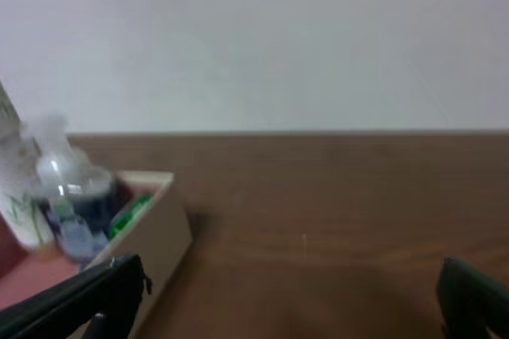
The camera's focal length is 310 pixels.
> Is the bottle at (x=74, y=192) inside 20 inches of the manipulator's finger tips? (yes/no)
yes
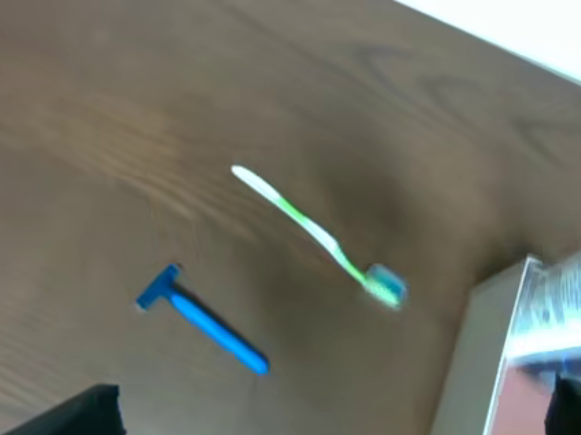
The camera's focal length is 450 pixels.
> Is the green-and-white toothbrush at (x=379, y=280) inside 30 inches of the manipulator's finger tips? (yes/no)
yes
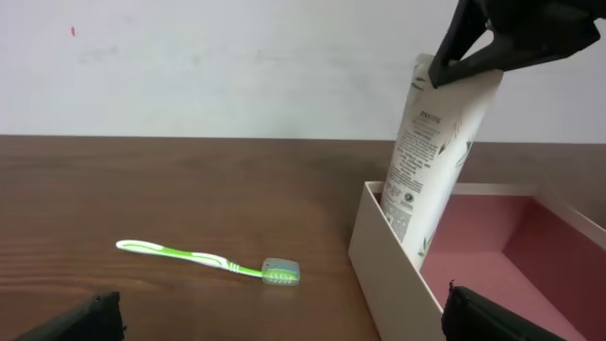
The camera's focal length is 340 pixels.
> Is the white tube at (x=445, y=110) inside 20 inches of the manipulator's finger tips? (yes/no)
yes
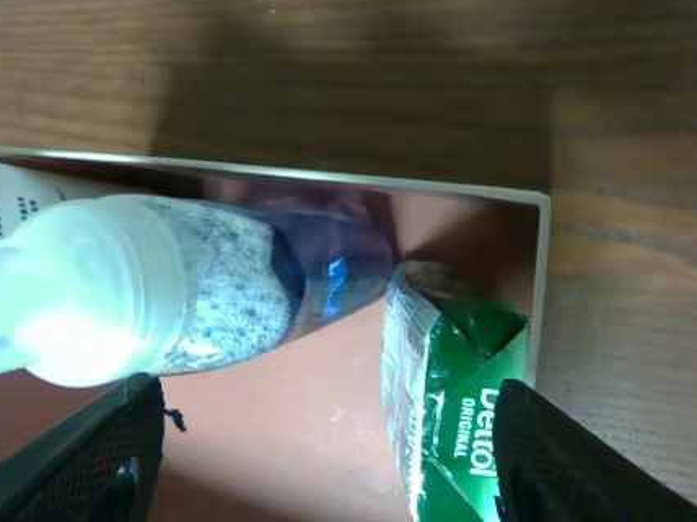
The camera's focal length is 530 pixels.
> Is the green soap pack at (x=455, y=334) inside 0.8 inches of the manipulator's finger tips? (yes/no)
no
